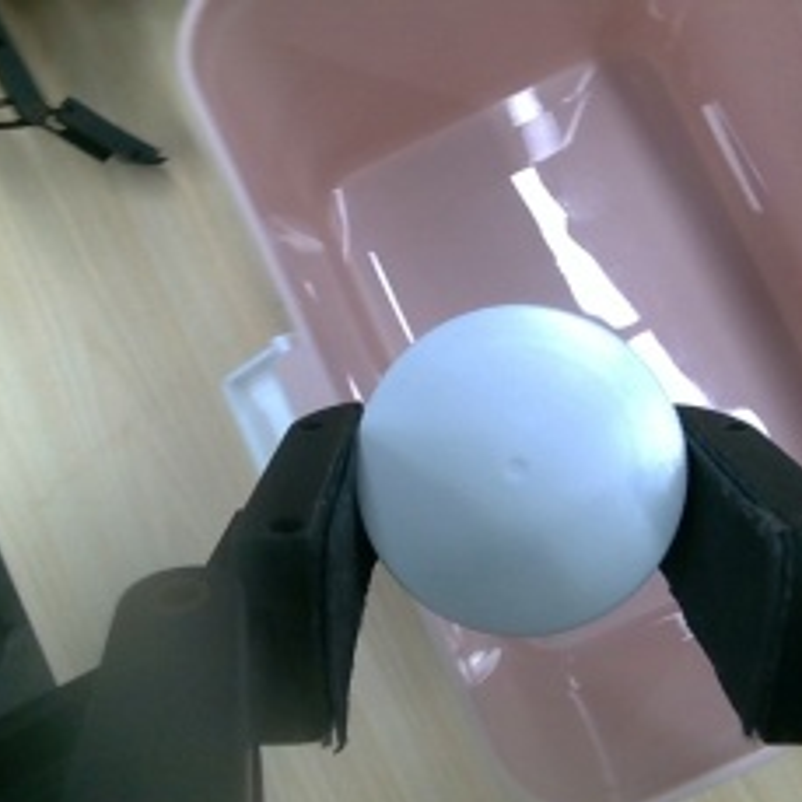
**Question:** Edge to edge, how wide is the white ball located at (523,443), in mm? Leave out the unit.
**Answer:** 37

